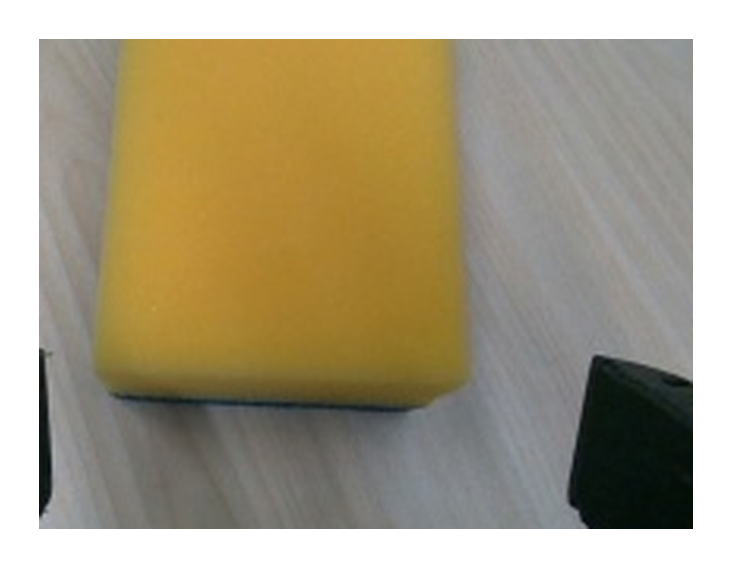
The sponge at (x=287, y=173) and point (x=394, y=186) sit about 2 cm from each other.
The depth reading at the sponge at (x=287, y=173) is 13 cm.
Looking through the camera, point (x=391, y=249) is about 13 cm away.
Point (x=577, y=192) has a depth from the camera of 19 cm.
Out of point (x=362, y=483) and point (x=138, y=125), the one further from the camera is point (x=362, y=483).
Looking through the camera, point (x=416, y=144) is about 14 cm away.
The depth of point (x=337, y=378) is 13 cm.
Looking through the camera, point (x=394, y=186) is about 14 cm away.
